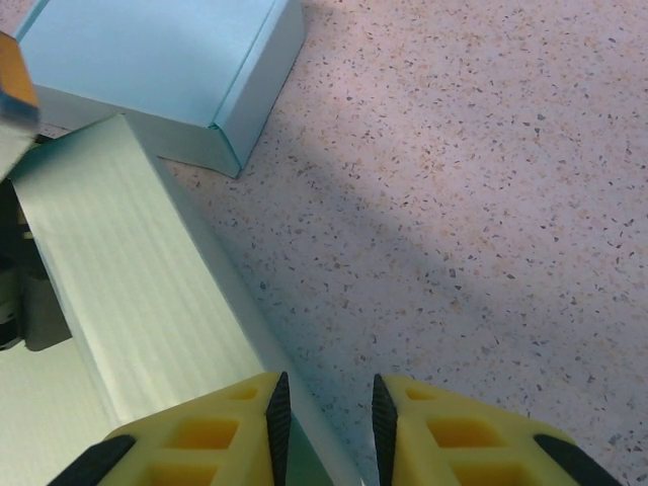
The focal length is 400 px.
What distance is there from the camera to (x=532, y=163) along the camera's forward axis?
214 millimetres

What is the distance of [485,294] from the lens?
0.643 feet

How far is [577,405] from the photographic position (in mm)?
176

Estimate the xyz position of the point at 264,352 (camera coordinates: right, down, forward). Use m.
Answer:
(-0.017, 0.030, 0.113)

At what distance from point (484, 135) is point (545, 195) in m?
0.047

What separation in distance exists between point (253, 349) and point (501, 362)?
5.26 inches

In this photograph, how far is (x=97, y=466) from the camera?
0.185 ft

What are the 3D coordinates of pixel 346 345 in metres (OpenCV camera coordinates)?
(0.011, 0.049, 0.196)

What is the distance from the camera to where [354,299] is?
0.666 ft

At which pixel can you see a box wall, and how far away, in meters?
[143, 273], 0.113 meters

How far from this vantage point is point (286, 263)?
21.3 centimetres

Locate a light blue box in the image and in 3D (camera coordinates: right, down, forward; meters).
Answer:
(163, 72), at (-0.086, -0.093, 0.209)

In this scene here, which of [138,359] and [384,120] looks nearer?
[138,359]

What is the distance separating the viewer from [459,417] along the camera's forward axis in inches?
2.76

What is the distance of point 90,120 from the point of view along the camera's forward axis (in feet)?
0.762

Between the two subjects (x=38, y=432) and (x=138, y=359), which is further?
(x=38, y=432)

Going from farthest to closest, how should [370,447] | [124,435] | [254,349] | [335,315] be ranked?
[335,315], [370,447], [254,349], [124,435]

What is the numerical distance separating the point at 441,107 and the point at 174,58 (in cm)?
15.2

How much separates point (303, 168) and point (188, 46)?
0.090m
